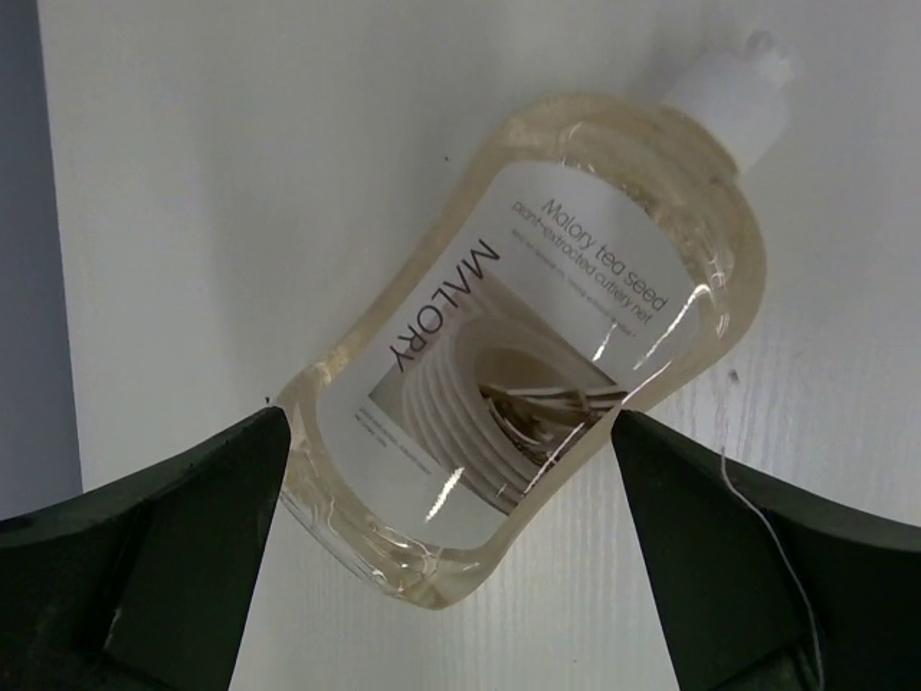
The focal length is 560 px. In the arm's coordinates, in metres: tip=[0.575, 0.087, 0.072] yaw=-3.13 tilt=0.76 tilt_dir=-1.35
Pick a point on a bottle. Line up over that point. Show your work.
Bottle: at (586, 272)
Going straight down, the gripper lands at: (463, 413)
Gap right in the picture ≈ 0.032 m
Gap up in the picture ≈ 0.041 m
Picture right, in the arm's axes = (cos(yaw), sin(yaw)) = (cos(-3.13), sin(-3.13)) = (-1.000, -0.012)
Picture up, in the arm's axes = (-sin(yaw), cos(yaw)) = (0.012, -1.000)
Move = gap right × picture right + gap up × picture up = 0.032 × (-1.000, -0.012) + 0.041 × (0.012, -1.000) = (-0.032, -0.041) m
Goal = tip + move = (0.575, 0.087) + (-0.032, -0.041) = (0.543, 0.046) m
Length of the move = √((-0.032)² + (-0.041)²) = 0.052 m
Lined up to begin with (within 0.02 m)? 0.052 ≥ 0.02, so no
